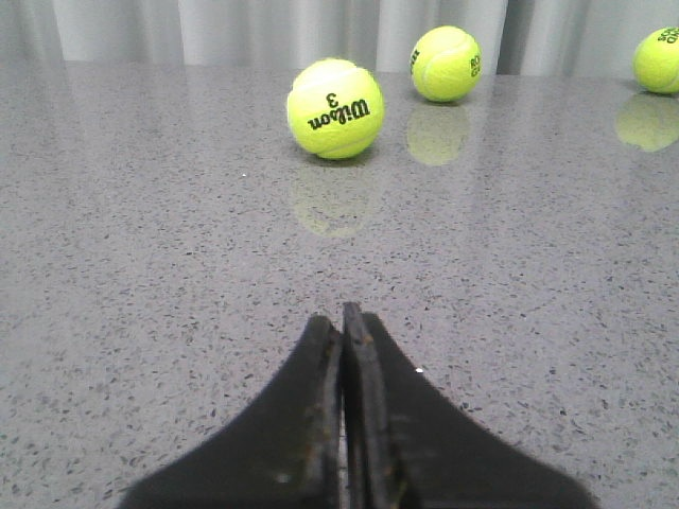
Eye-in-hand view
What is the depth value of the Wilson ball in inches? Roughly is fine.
13 inches
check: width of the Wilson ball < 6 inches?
Yes
